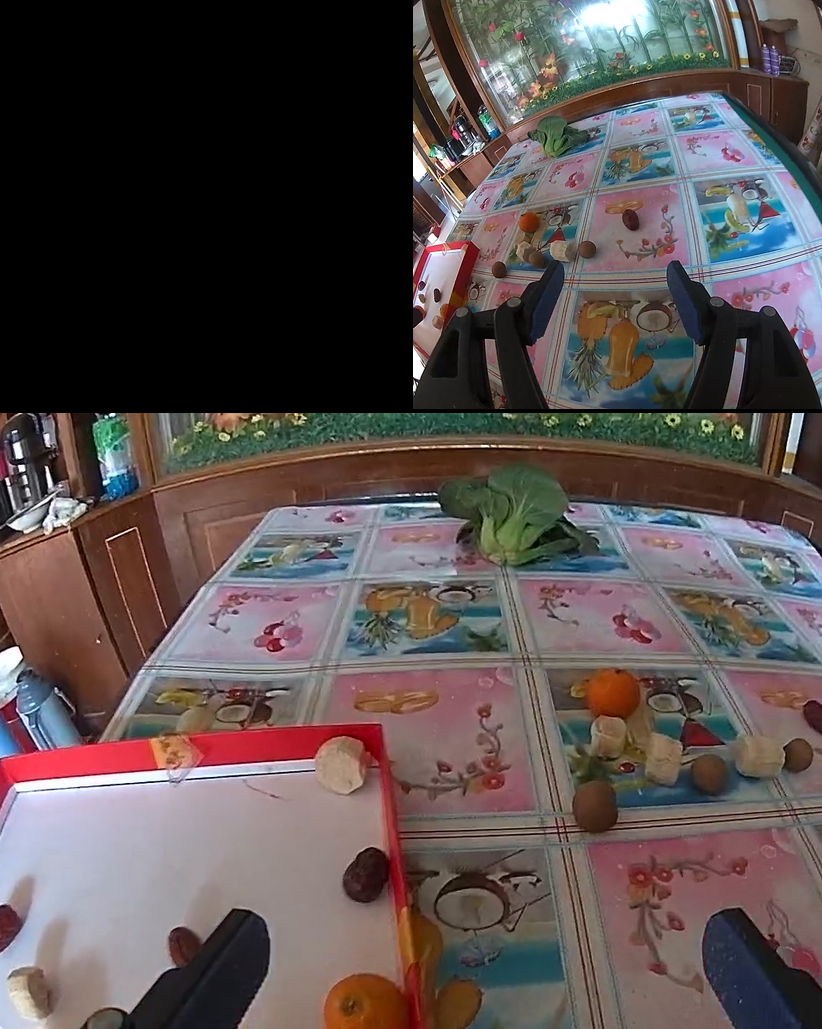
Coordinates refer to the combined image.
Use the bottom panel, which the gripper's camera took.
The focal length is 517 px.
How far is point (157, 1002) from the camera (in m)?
0.067
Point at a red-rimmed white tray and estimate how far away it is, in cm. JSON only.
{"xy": [188, 811], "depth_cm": 24.3}
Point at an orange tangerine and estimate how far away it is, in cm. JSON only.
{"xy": [613, 693], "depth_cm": 29.9}
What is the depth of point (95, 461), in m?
0.913
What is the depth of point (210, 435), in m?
1.016
